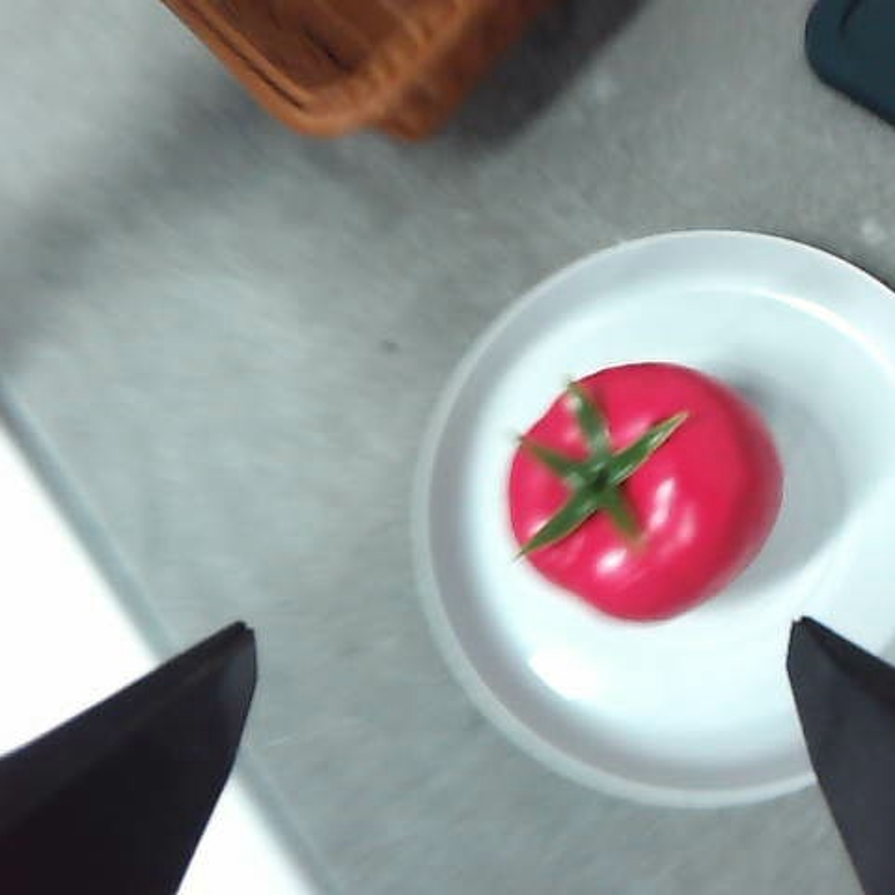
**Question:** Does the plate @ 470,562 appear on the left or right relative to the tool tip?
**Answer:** left

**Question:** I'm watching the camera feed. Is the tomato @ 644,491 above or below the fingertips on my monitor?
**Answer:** above

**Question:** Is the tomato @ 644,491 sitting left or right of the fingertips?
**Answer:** right

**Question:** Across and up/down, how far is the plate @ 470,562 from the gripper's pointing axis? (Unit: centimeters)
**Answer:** left: 1.9, down: 7.7

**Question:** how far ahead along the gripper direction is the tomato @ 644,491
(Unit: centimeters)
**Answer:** 10.8

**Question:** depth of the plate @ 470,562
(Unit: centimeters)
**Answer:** 30.4

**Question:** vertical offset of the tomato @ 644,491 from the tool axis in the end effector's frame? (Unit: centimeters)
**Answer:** down: 2.4

